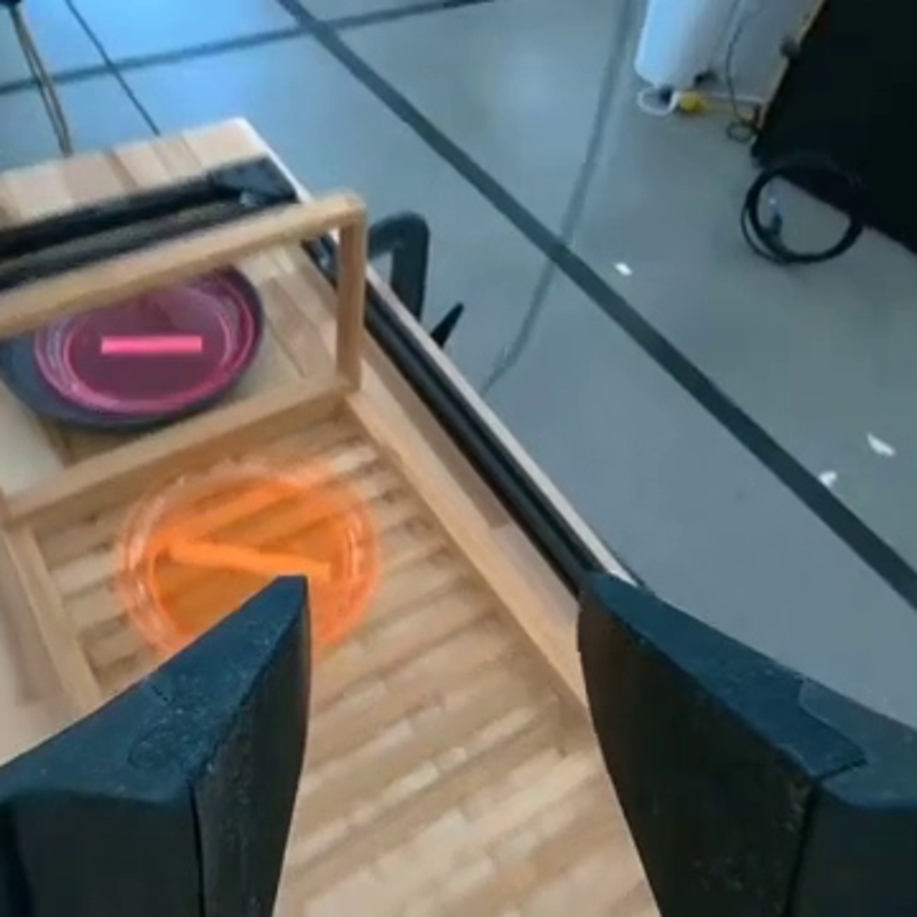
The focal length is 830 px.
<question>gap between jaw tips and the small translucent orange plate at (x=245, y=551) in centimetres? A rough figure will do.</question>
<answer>43</answer>
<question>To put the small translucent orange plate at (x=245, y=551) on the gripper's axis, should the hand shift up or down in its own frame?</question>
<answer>down</answer>
